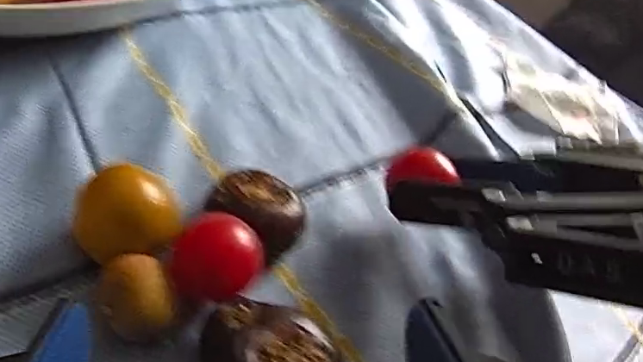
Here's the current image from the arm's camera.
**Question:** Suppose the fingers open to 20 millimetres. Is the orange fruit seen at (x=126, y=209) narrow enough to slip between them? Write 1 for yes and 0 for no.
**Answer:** 0

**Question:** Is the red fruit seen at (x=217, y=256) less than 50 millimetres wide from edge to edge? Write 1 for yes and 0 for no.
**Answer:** 1

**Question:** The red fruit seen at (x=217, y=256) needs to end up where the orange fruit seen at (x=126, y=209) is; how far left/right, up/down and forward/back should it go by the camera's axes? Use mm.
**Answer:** 31 millimetres to the left / 15 millimetres up / 5 millimetres forward.

